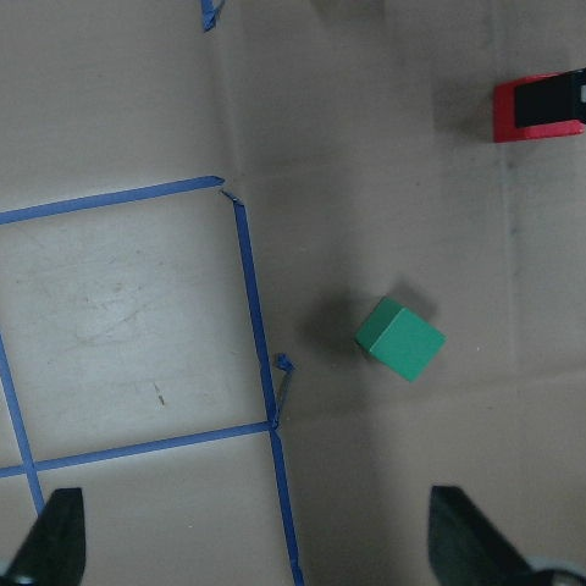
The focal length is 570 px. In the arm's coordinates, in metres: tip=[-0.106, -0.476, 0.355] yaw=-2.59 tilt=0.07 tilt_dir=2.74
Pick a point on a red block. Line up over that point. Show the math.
Red block: pixel (504, 131)
Where the gripper would land: (217, 292)
Error right in the image ≈ 0.247 m
Error up in the image ≈ 0.136 m
Image right, in the arm's axes = (cos(yaw), sin(yaw)) = (cos(-2.59), sin(-2.59)) = (-0.852, -0.524)
Image up, in the arm's axes = (-sin(yaw), cos(yaw)) = (0.524, -0.852)
Move = error right × image right + error up × image up = 0.247 × (-0.852, -0.524) + 0.136 × (0.524, -0.852) = (-0.139, -0.245) m
Target = tip + move = (-0.106, -0.476) + (-0.139, -0.245) = (-0.245, -0.721) m
Distance to move = √((-0.139)² + (-0.245)²) = 0.282 m
Lined up before the move (within 0.02 m)? 0.282 ≥ 0.02, so no
